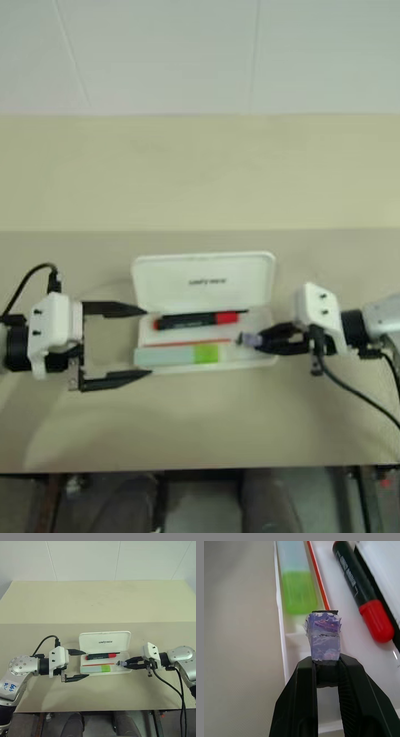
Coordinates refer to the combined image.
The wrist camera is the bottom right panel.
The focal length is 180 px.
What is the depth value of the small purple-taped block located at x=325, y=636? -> 9.2cm
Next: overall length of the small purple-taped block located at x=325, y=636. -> 2.9cm
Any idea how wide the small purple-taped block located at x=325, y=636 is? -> 1.7cm
